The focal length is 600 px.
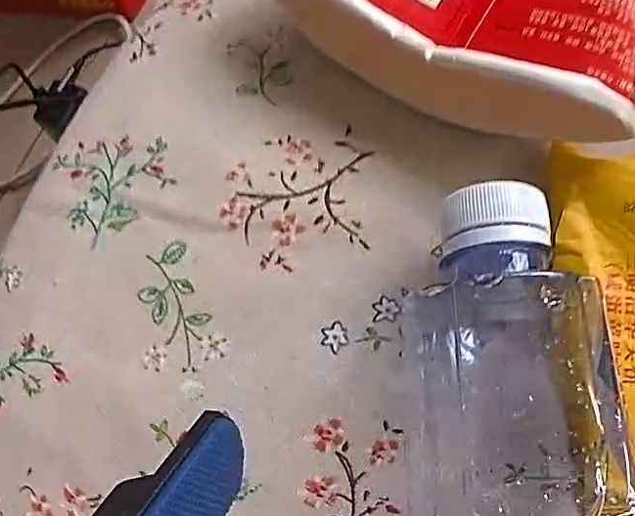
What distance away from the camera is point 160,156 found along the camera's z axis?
0.719ft

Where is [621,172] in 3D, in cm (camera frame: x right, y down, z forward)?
(9.6, -2.8, 17.3)

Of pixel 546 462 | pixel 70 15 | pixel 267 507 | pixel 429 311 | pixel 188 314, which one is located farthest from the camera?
pixel 70 15

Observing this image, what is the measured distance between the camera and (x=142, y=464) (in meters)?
0.187

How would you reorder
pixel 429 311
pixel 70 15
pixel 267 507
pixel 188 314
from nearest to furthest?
pixel 429 311 < pixel 267 507 < pixel 188 314 < pixel 70 15

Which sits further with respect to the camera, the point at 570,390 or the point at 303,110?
the point at 303,110

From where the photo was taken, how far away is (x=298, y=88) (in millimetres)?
220

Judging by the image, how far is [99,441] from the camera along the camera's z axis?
19.1 centimetres

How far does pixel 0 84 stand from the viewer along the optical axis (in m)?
0.586

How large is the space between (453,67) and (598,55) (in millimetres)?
45

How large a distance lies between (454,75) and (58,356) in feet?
0.544

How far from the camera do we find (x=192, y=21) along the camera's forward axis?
23.8 cm

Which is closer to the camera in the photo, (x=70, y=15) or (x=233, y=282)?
(x=233, y=282)

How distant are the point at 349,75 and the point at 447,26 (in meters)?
0.047

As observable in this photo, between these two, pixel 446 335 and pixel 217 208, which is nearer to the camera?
pixel 446 335

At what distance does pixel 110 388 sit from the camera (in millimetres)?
196

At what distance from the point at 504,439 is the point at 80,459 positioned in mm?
142

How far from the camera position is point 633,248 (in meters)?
0.170

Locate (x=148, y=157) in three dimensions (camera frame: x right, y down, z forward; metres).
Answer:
(-0.065, -0.036, 0.220)

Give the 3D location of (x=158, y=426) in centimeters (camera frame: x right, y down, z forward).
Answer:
(-5.4, 5.4, 19.0)

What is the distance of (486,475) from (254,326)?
0.090 metres

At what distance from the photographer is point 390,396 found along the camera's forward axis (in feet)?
0.601

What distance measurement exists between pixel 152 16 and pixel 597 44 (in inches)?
7.25
